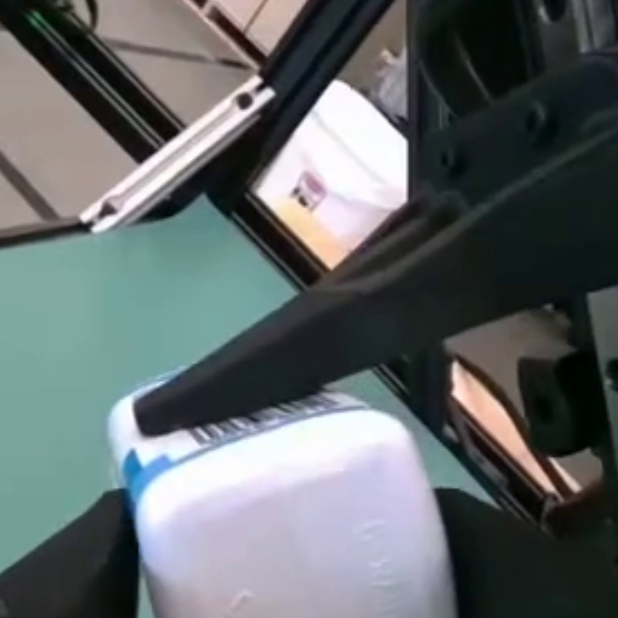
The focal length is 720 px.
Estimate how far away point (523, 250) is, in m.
0.10
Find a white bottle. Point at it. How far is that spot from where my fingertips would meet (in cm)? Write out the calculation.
Where the fingertips would meet: at (282, 516), depth: about 10.9 cm
White bottle: at (291, 536), depth: about 8.7 cm
Ahead = object depth - fingertip depth = 8.7 - 10.9 = -2.2 cm
Right of the fingertips: about -0.1 cm
Down from the fingertips: about -0.1 cm
Total distance = sqrt(ahead^2 + right^2 + down^2) = sqrt((-2.2)^2 + (-0.1)^2 + (-0.1)^2) = 2.2 cm
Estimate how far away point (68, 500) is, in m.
0.29
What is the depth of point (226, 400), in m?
0.10
